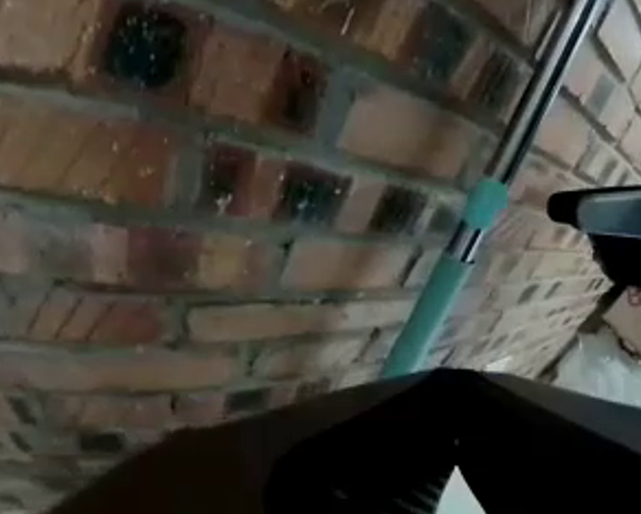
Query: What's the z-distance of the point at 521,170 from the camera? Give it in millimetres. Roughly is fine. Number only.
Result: 267
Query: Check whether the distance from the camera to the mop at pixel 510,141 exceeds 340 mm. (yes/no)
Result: No
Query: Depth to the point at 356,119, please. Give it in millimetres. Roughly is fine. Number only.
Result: 193
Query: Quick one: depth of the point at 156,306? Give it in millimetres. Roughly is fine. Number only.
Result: 245
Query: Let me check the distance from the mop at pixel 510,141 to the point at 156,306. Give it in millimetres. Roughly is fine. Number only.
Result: 271
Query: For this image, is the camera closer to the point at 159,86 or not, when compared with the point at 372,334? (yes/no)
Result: Yes
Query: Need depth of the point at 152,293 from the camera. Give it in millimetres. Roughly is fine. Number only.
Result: 237
